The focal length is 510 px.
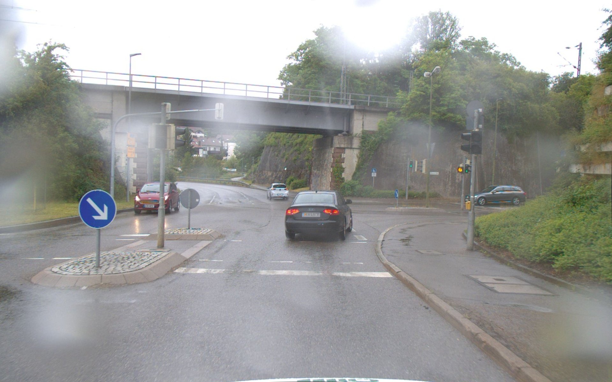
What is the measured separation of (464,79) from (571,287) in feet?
129

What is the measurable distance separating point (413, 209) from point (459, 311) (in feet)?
85.5

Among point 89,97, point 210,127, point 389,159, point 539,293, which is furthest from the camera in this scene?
point 210,127

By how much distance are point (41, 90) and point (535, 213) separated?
2908cm

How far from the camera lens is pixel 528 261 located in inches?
397

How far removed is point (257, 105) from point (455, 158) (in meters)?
18.1

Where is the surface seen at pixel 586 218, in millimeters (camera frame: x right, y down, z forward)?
(5663, 599, 10581)

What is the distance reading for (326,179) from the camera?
5039 cm

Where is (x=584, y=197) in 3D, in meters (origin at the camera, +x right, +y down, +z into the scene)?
(6.73, 0.23, 12.65)

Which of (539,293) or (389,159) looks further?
(389,159)

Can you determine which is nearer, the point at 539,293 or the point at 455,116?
the point at 539,293

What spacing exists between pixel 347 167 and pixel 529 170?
52.0ft

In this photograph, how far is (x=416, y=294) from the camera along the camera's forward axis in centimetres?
758

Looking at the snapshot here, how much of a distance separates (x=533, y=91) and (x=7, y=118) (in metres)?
40.7

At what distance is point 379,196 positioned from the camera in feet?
144

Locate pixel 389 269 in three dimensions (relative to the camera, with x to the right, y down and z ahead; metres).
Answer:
(1.51, 1.48, 9.84)

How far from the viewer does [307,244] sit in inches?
552

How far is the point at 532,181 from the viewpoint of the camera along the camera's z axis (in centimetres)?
4419

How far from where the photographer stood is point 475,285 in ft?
26.1

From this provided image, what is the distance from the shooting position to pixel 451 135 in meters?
44.3

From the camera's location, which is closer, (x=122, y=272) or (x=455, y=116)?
(x=122, y=272)

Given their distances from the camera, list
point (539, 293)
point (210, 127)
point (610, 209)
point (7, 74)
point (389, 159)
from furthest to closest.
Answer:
point (210, 127), point (389, 159), point (7, 74), point (610, 209), point (539, 293)

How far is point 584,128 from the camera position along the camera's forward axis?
50.2ft
